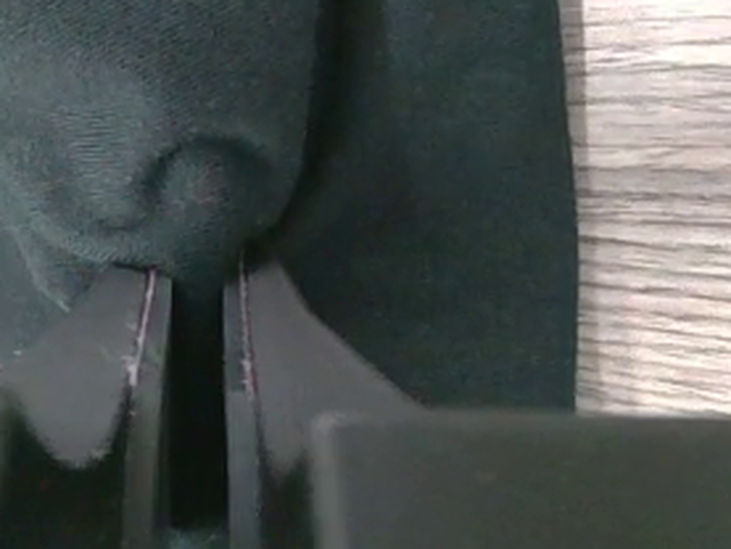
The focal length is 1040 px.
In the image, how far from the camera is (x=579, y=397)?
0.17 meters

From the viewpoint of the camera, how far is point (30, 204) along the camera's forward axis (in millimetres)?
138

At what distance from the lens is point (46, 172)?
134 millimetres

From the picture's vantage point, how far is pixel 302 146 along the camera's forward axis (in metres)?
0.14

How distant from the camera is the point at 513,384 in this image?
166 mm

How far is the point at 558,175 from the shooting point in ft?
0.52

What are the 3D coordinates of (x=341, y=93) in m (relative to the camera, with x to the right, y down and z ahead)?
(-0.004, -0.028, 0.159)

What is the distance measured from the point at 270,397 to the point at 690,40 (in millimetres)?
92

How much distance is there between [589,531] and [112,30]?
0.11m

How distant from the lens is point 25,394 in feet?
0.28

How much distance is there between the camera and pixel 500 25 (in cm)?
15.6

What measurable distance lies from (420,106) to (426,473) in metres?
0.13

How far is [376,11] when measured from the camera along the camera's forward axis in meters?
0.16

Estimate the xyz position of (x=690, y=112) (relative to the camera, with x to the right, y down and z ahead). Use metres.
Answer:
(0.045, -0.023, 0.150)

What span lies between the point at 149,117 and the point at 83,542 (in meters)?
0.07

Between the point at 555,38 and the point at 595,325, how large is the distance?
0.04 meters

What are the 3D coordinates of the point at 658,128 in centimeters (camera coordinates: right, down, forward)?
(4.1, -2.1, 15.3)
